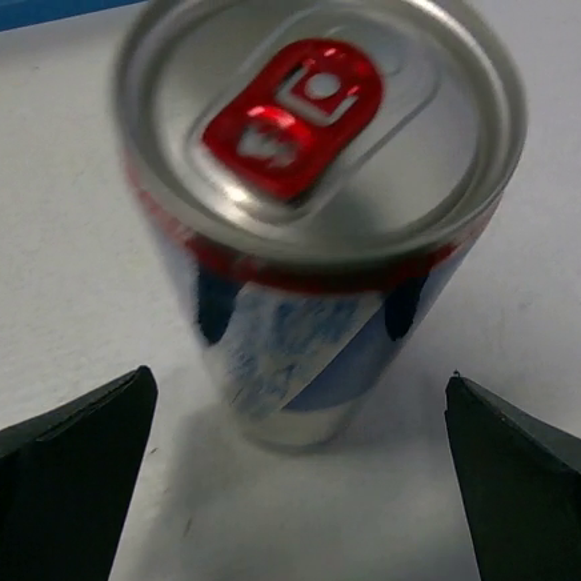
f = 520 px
Measure how far the silver-blue-red can is from the gripper's fingertips. Report lengths in centimetres.
The straight-line distance between the gripper tips and the silver-blue-red can is 9.2 centimetres.
